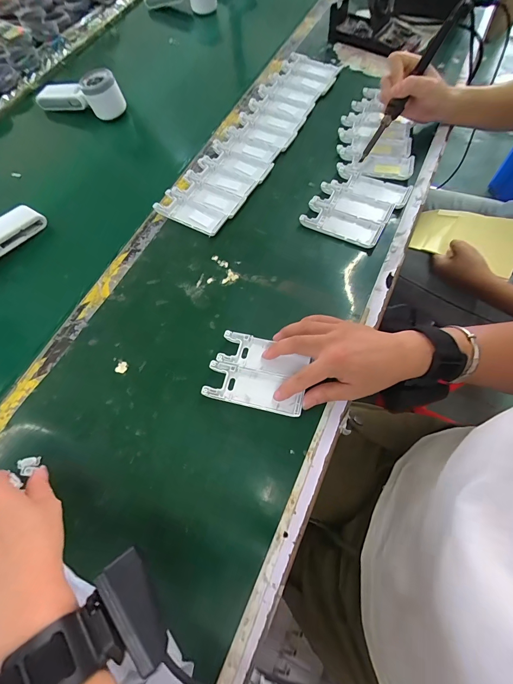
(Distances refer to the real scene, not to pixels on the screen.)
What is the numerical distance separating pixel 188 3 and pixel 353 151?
0.66 meters

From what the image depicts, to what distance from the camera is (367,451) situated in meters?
0.39

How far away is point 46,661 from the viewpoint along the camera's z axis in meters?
0.18

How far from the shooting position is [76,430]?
0.33 meters

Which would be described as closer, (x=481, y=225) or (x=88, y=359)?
(x=88, y=359)

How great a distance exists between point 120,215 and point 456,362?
97.9 centimetres

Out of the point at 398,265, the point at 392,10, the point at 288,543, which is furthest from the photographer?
the point at 392,10

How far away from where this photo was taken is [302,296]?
402 millimetres

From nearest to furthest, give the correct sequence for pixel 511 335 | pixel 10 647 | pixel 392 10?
pixel 10 647, pixel 511 335, pixel 392 10

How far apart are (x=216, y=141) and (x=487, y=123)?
45.4 cm

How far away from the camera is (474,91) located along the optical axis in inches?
18.60

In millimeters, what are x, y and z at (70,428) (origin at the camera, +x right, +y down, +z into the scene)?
(-194, 90, 335)

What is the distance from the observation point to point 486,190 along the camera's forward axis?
4.883ft

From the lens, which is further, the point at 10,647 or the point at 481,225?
the point at 481,225

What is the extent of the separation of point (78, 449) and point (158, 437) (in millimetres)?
81

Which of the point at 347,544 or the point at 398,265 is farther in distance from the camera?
the point at 398,265

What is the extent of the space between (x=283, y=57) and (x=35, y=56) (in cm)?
51.8

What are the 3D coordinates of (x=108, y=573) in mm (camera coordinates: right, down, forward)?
(-100, 157, 218)

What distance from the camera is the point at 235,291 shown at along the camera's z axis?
407 millimetres

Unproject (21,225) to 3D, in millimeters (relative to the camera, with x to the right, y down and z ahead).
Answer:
(-335, -166, 458)

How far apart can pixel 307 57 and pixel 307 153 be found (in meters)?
0.27

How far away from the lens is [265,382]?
1.144ft

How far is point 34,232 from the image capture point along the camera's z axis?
479 mm
